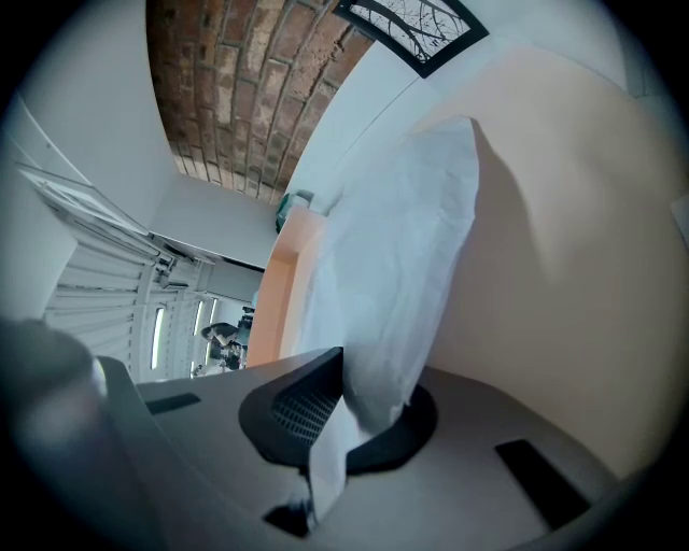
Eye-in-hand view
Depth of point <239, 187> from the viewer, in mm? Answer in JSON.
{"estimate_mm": 585}
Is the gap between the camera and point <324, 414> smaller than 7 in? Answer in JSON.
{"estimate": true}
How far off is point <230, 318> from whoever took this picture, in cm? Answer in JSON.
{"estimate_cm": 346.5}
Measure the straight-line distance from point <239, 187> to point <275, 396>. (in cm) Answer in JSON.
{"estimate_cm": 79.5}
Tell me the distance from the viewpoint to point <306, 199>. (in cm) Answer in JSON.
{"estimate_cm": 46.5}
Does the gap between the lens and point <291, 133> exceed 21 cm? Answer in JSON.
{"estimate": true}
